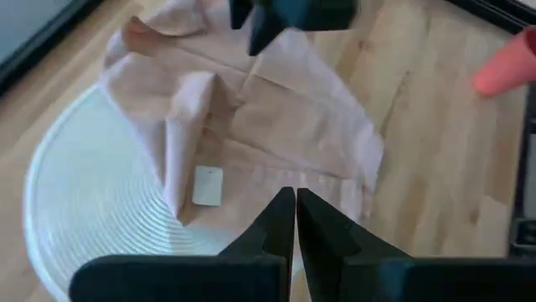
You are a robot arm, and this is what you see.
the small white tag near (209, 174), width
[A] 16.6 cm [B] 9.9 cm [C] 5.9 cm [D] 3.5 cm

D

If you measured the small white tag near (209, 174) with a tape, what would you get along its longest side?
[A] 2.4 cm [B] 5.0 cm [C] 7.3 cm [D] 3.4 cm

B

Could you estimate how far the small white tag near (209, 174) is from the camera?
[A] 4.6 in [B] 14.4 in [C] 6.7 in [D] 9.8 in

B

